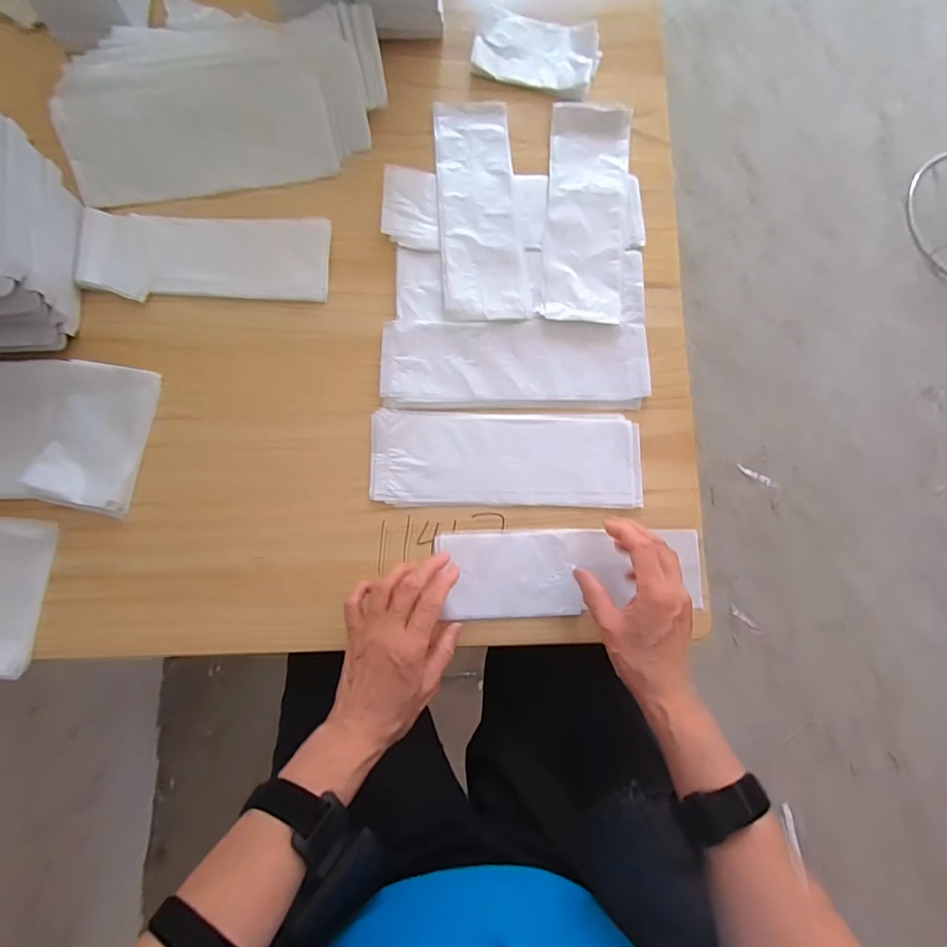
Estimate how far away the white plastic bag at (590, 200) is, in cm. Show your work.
Opposite edges: (593, 104), (580, 321)
Real span ≈ 22.6 cm
Apparent span = √((593 − 580)² + (321 − 104)²) = 217 px
Focal length ≈ 490 px
Distance from the camera = focal length × real span ÷ apparent span = 490 × 22.6 ÷ 217 = 51.0 cm
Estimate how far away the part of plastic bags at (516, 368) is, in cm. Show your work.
Opposite edges: (379, 365), (650, 362)
Real span ≈ 26.7 cm
Apparent span = √((650 − 379)² + (365 − 362)²) = 271 px
Distance from the camera = focal length × real span ÷ apparent span = 490 × 26.7 ÷ 271 = 48.3 cm
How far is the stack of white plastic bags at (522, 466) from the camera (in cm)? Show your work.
Opposite edges: (370, 457), (641, 464)
Real span ≈ 26.2 cm
Apparent span = √((641 − 370)² + (464 − 457)²) = 271 px
Distance from the camera = focal length × real span ÷ apparent span = 490 × 26.2 ÷ 271 = 47.4 cm
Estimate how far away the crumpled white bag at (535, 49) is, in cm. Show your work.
Opposite edges: (472, 45), (599, 63)
Real span ≈ 13.8 cm
Apparent span = √((599 − 472)² + (63 − 45)²) = 128 px
Distance from the camera = focal length × real span ÷ apparent span = 490 × 13.8 ÷ 128 = 52.8 cm
